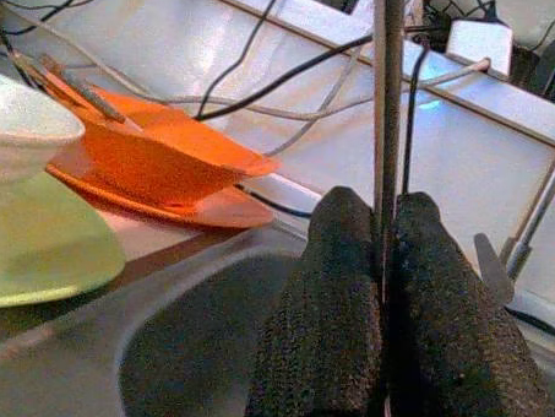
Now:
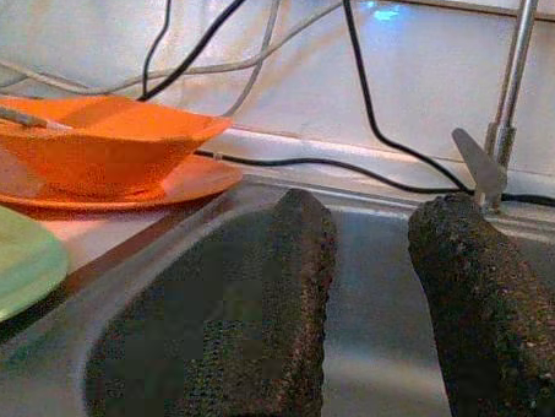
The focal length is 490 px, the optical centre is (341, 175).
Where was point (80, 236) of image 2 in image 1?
[124, 232]
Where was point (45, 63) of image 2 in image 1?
[116, 58]
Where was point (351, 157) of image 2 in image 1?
hidden
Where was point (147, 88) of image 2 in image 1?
[203, 110]
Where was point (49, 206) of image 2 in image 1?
[102, 196]
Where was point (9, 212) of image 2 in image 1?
[67, 191]
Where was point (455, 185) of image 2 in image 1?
hidden
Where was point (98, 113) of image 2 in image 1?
[156, 120]
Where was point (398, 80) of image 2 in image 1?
[434, 172]
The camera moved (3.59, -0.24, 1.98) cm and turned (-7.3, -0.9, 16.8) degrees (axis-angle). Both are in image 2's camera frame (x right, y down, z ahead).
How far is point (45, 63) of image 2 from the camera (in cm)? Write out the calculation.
Match in image 1: (116, 58)
Lens distortion: small
Without the rotation = (116, 58) rotated by (7.3, 0.9, -16.8) degrees = (85, 64)
Parallax in x = 85 - 45 = 40 px
Pixels from centre = 85 - 341 = -256 px
Depth = (focal length · move right - pixels from centre · move ahead) / parallax = (490 · 3.59 - (-256) · 1.98) / 40 = (1759.1 - (-506.88)) / 40 = 2265.98 / 40 = 56.6 cm
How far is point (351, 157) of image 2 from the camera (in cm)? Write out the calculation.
Match in image 1: hidden, so can't triangulate
Estimated depth ≈ 53.2 cm
